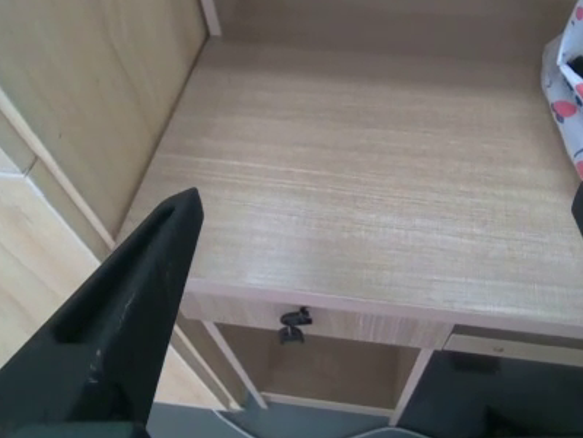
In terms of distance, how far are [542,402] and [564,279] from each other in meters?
0.730

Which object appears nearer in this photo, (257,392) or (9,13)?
(9,13)

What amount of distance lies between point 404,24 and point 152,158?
358mm

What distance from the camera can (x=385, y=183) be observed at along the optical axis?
456mm

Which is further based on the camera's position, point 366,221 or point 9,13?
point 366,221

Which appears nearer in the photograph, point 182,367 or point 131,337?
point 131,337

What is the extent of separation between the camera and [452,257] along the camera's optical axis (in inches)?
16.03

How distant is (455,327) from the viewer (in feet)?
1.489

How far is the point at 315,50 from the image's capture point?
57.8 cm

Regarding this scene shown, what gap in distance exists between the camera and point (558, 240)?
0.411 meters

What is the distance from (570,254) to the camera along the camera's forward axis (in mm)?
402

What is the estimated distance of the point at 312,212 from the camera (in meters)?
0.442

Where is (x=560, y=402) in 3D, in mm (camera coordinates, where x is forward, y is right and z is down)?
(954, 574, 392)

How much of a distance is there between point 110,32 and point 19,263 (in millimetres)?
232

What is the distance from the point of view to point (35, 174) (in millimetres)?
356

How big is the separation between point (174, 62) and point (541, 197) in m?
0.405

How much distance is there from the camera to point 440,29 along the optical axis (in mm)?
591

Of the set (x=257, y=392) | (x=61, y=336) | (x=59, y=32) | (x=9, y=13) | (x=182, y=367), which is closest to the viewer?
(x=61, y=336)

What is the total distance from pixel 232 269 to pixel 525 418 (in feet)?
2.773

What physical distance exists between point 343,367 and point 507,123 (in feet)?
1.951

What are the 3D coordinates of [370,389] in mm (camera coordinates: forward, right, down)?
(895, 153, 325)

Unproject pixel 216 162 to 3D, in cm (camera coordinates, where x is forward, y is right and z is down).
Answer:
(48.3, -7.3, -5.6)

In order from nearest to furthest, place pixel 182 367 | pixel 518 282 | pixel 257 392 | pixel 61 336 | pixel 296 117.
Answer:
pixel 61 336
pixel 518 282
pixel 296 117
pixel 182 367
pixel 257 392
